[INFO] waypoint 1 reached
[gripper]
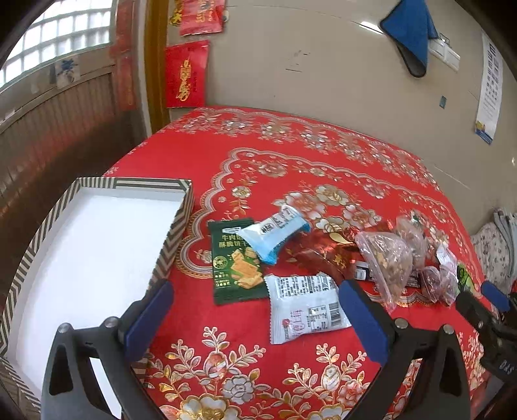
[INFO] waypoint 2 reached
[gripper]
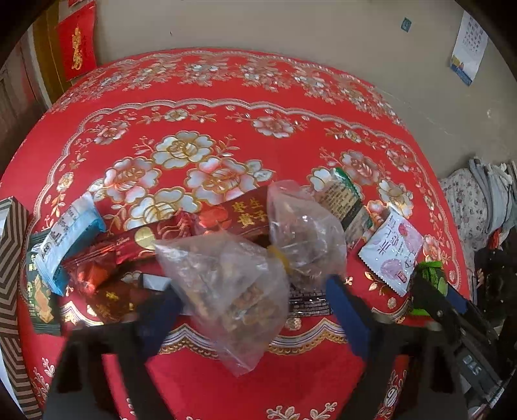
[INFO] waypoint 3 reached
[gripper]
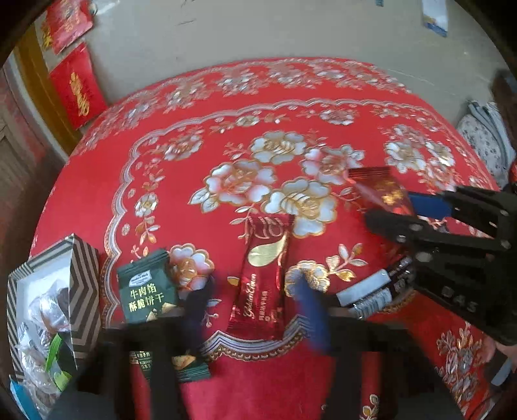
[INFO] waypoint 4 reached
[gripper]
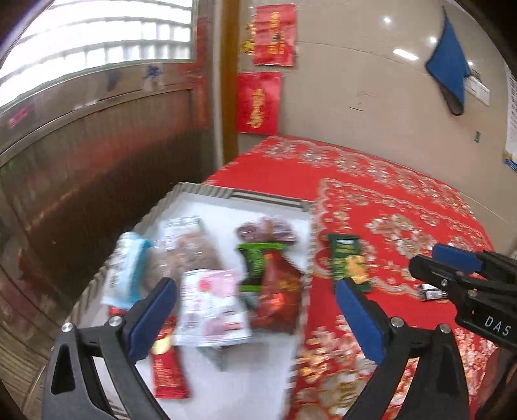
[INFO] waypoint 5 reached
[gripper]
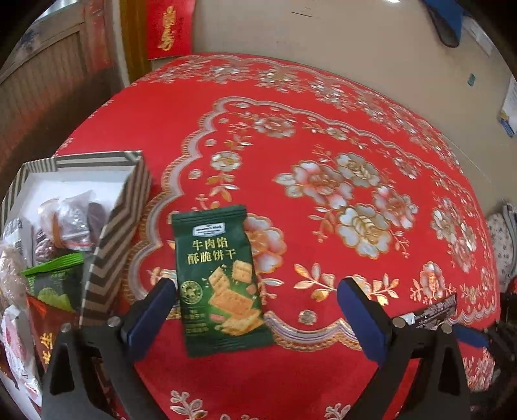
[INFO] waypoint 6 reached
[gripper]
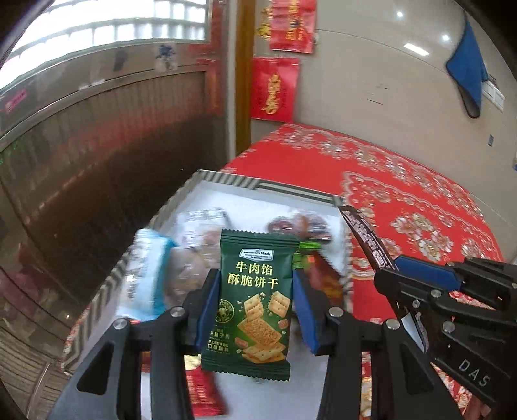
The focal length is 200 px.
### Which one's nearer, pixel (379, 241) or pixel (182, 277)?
Pixel (379, 241)

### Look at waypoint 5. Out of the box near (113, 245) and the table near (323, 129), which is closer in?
The box

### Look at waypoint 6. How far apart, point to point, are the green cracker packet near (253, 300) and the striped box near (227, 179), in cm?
Approximately 21.6 centimeters

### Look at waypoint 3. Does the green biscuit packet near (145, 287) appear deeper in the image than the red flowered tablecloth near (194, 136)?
Nope

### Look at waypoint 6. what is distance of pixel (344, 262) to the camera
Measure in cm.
Approximately 19.4 centimeters

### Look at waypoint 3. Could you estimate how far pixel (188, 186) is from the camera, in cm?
Approximately 17.3 centimeters

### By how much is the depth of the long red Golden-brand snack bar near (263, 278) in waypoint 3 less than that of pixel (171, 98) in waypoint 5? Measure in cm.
10.9 centimeters

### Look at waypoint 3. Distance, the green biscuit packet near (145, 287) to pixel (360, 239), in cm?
Approximately 15.8 centimeters

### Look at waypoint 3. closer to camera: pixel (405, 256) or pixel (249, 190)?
Pixel (405, 256)

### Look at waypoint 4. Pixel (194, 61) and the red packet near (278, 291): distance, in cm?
Approximately 68.0 centimeters

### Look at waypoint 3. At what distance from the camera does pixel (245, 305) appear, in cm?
Approximately 11.2 centimeters

